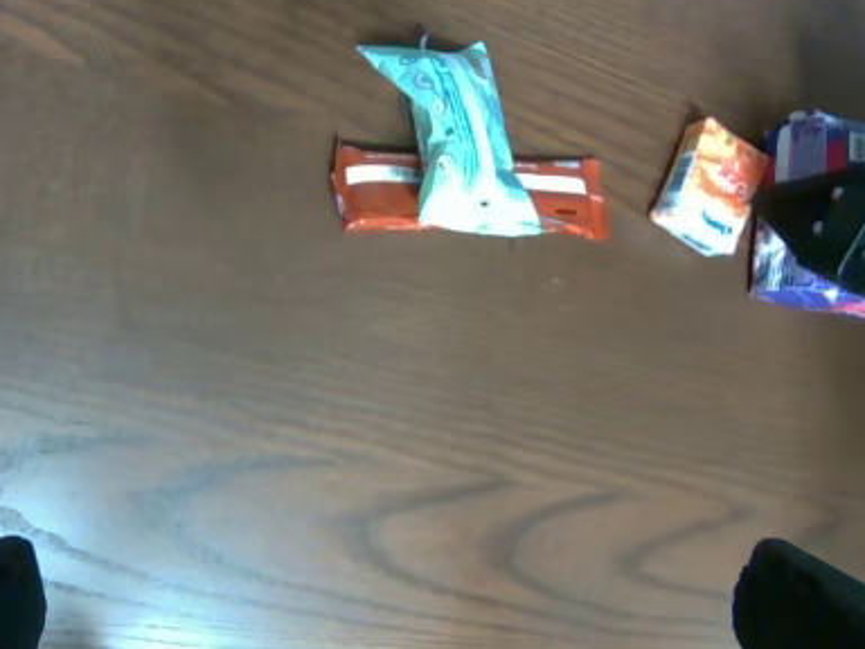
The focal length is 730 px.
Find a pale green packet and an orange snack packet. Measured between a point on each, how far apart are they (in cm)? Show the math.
Pale green packet: pixel (476, 199), depth ≈ 37.6 cm
Orange snack packet: pixel (375, 174), depth ≈ 40.2 cm
Offset across the image ≈ 5.5 cm
Depth offset = 40.2 - 37.6 = 2.6 cm
Total distance = sqrt(offset across the image^2 + depth offset^2) = sqrt(5.5^2 + 2.6^2) = 6.1 cm
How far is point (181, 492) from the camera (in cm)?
39.0
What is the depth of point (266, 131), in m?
0.402
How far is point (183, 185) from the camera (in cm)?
38.8
